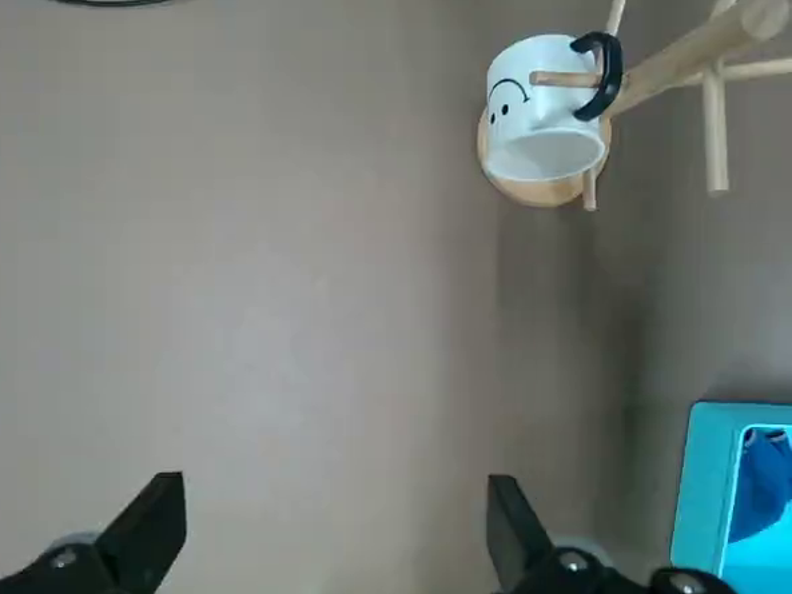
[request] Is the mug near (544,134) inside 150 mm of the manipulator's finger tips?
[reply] no
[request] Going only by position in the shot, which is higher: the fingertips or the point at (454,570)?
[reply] the fingertips
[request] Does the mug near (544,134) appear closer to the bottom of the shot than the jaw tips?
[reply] no
